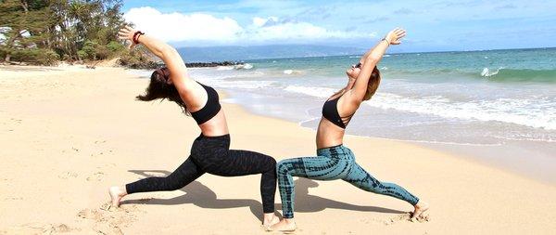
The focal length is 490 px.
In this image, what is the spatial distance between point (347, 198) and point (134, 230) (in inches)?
80.9

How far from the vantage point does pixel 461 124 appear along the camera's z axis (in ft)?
30.7

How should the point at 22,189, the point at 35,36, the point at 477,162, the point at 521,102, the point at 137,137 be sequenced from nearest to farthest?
the point at 22,189 < the point at 477,162 < the point at 137,137 < the point at 521,102 < the point at 35,36

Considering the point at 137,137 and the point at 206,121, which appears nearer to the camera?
the point at 206,121

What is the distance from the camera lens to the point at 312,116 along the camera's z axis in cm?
1144

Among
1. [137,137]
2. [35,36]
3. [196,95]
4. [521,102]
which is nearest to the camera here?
[196,95]

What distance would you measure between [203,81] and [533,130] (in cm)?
2490

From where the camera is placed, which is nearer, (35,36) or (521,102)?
(521,102)

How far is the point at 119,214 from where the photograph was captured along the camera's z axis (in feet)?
14.0

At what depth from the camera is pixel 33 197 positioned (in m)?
4.46

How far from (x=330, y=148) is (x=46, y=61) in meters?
43.1

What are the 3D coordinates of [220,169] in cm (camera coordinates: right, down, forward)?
(-46, 42, 389)

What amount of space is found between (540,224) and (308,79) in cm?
2632

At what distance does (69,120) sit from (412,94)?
1085 cm

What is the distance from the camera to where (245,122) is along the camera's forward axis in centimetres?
1038

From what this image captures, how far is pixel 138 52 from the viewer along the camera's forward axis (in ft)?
225

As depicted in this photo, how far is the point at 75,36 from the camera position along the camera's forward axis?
6241 centimetres

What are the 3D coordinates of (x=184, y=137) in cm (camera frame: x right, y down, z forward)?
(-157, 33, 819)

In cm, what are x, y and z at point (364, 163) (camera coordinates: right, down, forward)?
(111, 60, 625)

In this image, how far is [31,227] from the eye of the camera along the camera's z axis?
12.4ft

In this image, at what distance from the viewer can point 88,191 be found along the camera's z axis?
483 centimetres

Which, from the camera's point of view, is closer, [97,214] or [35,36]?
[97,214]

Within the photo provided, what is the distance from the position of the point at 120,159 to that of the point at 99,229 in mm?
2501
